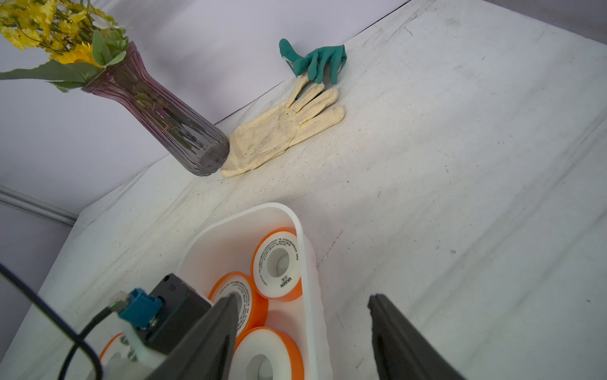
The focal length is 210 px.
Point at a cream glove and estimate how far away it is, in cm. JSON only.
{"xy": [260, 140], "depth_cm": 41.9}
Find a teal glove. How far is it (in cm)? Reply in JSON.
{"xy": [332, 54], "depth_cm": 39.1}
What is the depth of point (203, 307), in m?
0.140
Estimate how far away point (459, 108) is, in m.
0.267
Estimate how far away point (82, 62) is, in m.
0.259
